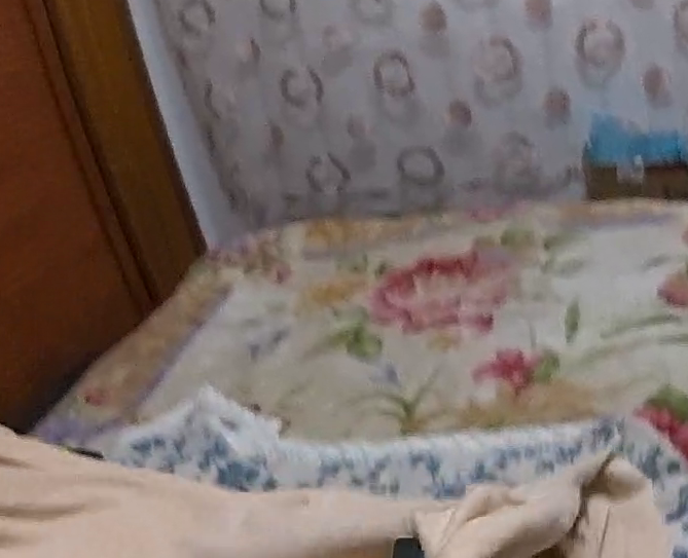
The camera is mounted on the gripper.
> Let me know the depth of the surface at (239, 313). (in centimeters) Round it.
I'd say 121 cm.
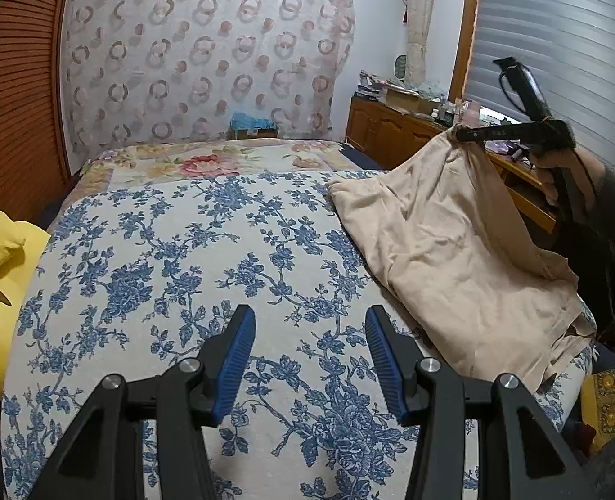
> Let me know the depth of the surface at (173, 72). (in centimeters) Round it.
I'd say 147 cm.
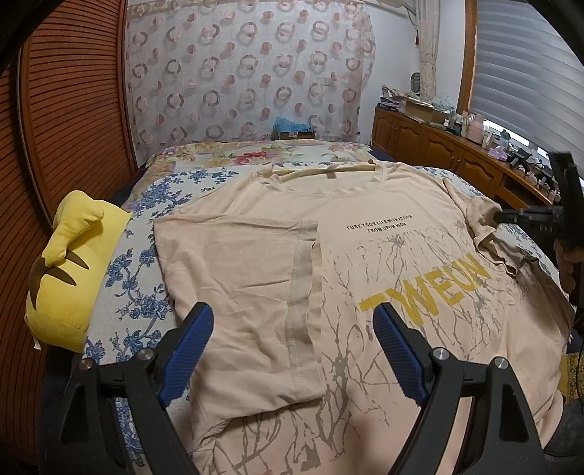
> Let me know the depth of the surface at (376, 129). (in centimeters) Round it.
I'd say 213 cm.
